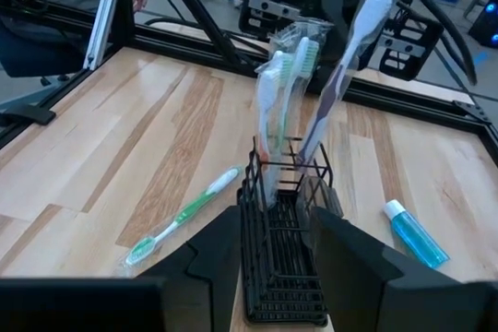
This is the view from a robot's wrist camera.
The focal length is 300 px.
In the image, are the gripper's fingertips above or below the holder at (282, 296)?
above
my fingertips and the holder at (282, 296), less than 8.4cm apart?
no
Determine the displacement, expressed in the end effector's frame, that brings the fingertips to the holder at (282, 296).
2.3cm to the right, 16.0cm down, 12.9cm forward
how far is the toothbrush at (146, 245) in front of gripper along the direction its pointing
16.3cm
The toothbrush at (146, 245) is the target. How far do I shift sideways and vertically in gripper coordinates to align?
11.5cm to the left, 12.7cm down
